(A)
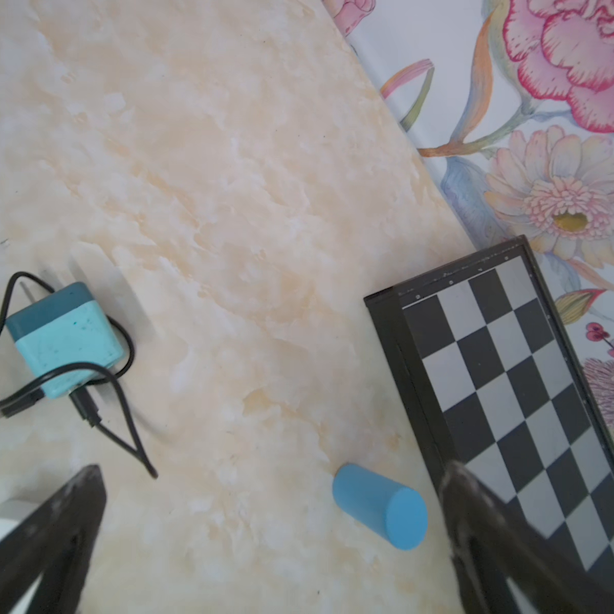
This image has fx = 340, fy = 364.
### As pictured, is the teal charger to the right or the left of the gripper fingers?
left

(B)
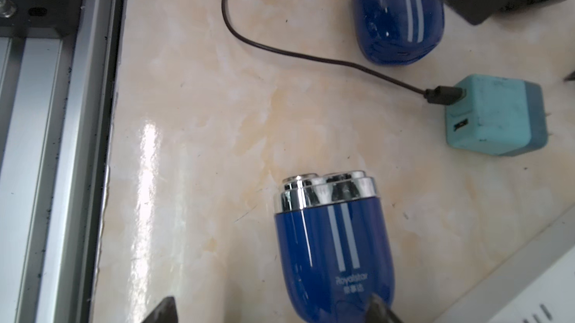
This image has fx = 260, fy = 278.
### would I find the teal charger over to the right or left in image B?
right

